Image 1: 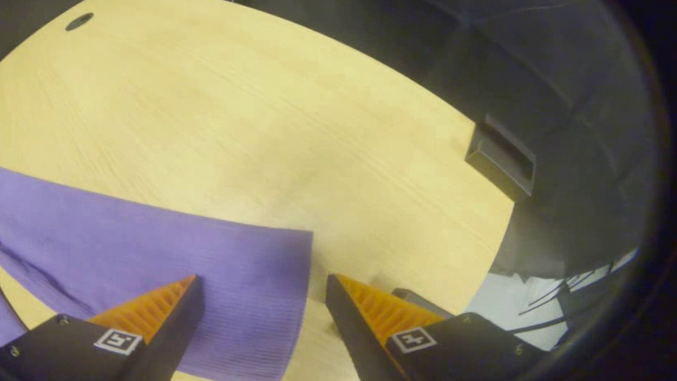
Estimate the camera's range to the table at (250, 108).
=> Approx. 19cm.
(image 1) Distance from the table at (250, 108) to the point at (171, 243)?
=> Approx. 13cm.
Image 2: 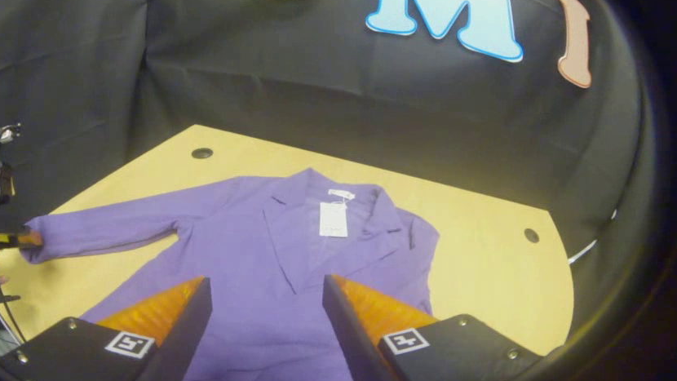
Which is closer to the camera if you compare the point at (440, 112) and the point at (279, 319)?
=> The point at (279, 319).
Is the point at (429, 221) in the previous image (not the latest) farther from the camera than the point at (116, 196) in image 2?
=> No.
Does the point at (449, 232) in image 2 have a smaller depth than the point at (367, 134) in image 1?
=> No.
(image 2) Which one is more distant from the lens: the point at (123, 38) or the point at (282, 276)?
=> The point at (123, 38).
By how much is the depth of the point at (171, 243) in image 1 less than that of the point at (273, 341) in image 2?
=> 9cm.
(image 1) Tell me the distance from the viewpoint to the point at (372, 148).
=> Approx. 20cm.
